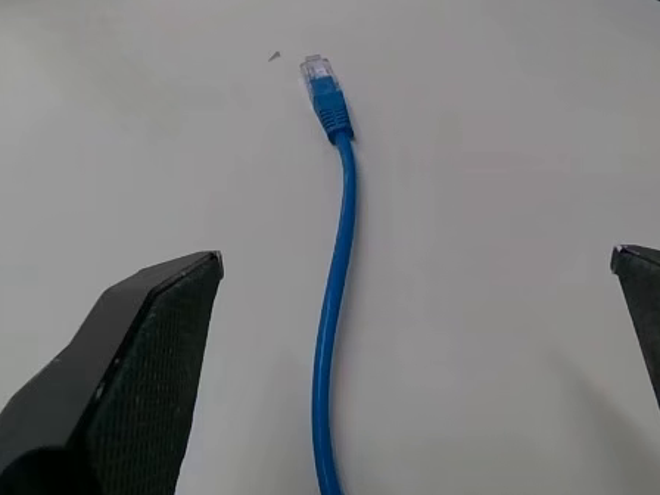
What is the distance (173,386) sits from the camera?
81 mm

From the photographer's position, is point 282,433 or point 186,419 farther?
point 282,433

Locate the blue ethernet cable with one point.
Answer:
(335, 302)

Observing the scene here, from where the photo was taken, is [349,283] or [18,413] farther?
[349,283]

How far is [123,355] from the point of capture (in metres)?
0.068

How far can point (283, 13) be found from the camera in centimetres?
25.0

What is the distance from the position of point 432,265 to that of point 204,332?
9.6cm

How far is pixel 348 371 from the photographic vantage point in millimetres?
158

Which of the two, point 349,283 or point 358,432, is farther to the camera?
point 349,283

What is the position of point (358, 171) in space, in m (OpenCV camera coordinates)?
(0.010, -0.026, 0.200)

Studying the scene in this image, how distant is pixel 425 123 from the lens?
212 millimetres

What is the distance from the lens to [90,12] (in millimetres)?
256

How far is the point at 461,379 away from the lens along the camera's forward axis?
0.510ft

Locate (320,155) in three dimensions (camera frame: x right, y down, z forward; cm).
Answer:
(-0.3, -3.3, 20.5)

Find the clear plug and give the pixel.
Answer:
[317, 69]

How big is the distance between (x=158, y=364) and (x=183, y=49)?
195 mm

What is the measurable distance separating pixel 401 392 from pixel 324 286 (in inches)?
1.54

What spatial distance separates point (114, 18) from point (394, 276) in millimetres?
176

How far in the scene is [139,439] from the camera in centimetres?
7.0
